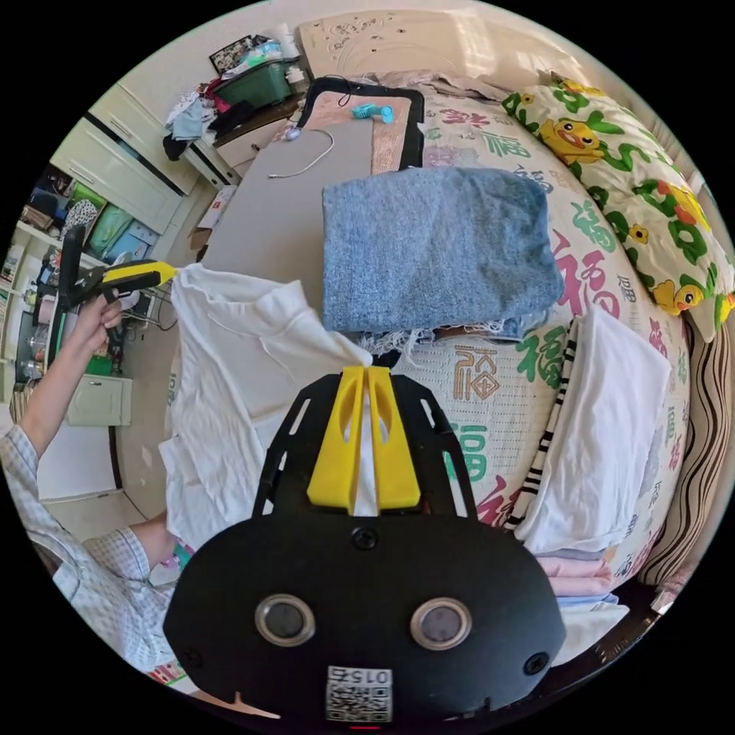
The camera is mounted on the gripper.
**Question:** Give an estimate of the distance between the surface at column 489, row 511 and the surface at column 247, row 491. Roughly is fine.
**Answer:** The distance separating the surface at column 489, row 511 and the surface at column 247, row 491 is roughly 0.27 meters.

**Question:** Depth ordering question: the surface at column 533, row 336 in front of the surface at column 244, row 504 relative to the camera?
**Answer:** yes

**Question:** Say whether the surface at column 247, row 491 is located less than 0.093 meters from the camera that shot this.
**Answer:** no

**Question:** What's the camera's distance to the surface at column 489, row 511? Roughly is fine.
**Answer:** Seen from the camera, the surface at column 489, row 511 lies at a depth of 0.18 meters.

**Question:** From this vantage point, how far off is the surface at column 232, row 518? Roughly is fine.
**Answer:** Judging by eye, the surface at column 232, row 518 is 0.21 meters from the camera.

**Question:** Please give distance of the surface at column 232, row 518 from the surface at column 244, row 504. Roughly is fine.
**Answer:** As the crow flies, the surface at column 232, row 518 to the surface at column 244, row 504 is 0.04 meters.

